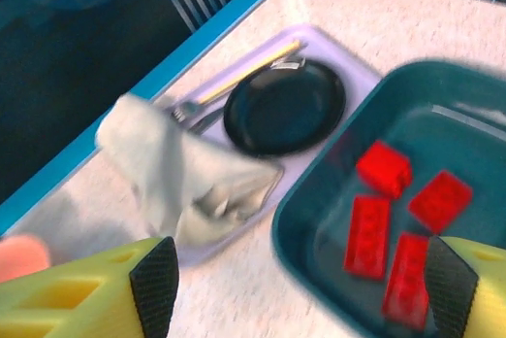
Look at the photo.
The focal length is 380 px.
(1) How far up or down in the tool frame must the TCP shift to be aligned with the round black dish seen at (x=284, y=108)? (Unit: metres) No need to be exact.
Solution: The up/down move of the end effector in its own frame that lines it up with the round black dish seen at (x=284, y=108) is 0.12 m down.
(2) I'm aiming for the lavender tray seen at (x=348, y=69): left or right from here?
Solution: Going by the photo, right.
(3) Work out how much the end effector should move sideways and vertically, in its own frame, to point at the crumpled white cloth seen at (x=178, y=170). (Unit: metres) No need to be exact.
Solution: Shift 0.13 m to the left and 0.17 m down.
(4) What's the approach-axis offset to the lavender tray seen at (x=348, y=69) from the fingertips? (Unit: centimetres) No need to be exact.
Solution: Around 39 cm forward.
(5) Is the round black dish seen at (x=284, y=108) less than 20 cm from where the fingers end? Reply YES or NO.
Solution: NO
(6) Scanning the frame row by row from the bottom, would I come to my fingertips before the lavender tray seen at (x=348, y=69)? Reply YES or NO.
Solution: YES.
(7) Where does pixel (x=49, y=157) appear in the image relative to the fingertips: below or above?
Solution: Pixel (x=49, y=157) appears above the fingertips in the image.
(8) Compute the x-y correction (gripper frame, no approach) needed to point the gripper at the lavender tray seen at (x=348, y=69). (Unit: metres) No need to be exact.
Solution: To line the gripper up with the lavender tray seen at (x=348, y=69) in its own frame, it should move 0.06 m to the right and 0.09 m down.
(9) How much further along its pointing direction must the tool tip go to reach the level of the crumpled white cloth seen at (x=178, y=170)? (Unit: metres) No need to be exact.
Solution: It's 0.29 m.
